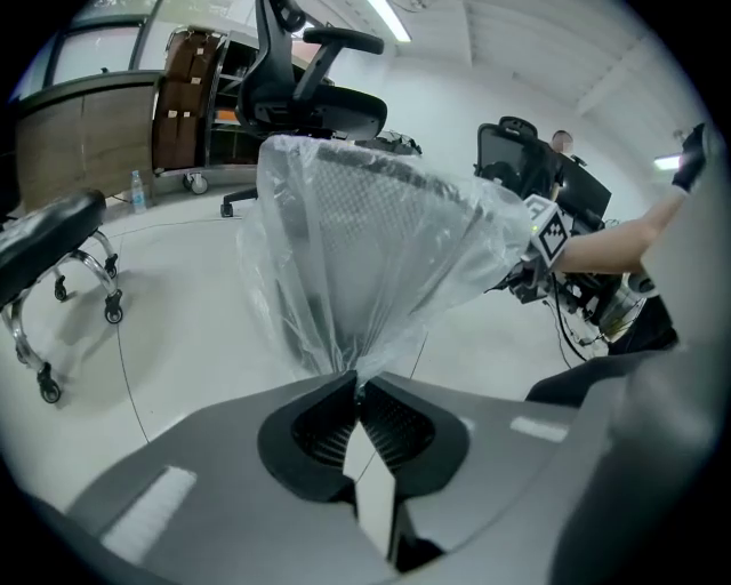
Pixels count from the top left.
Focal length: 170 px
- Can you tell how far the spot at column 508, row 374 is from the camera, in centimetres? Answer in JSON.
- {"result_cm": 34.8}
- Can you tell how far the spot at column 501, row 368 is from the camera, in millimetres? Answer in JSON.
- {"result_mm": 358}
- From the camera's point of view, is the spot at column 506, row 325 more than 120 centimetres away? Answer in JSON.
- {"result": false}
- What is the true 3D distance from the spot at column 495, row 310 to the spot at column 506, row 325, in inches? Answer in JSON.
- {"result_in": 3.2}
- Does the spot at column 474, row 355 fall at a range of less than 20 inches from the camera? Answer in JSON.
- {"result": true}
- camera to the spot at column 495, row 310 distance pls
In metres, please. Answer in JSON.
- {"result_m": 0.597}
